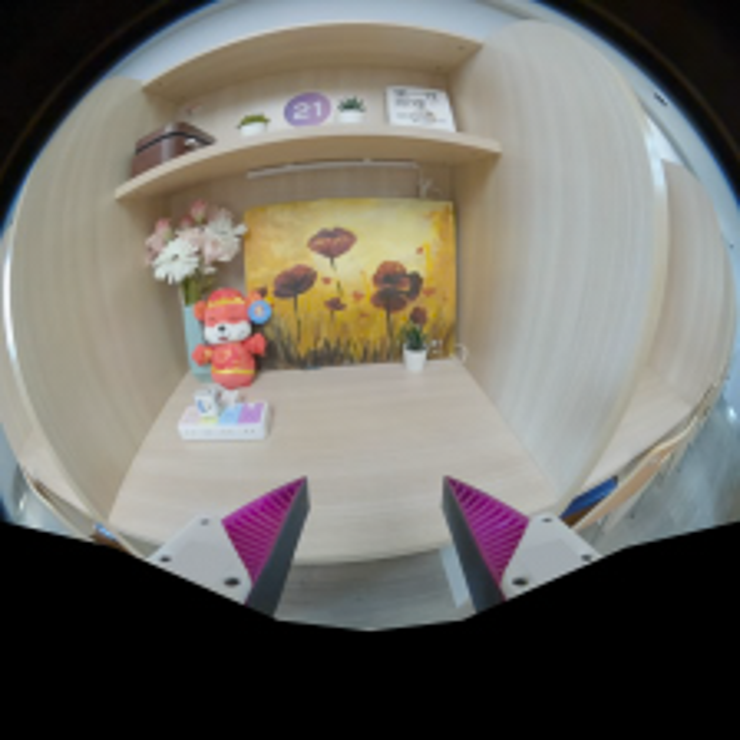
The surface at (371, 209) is thirty-seven centimetres above the table.
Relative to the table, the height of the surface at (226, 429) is three centimetres.
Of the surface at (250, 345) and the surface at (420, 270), the surface at (420, 270) is higher.
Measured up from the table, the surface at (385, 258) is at twenty-five centimetres.
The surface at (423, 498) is zero centimetres above the table.
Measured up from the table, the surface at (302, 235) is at thirty-two centimetres.
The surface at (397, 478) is zero centimetres above the table.
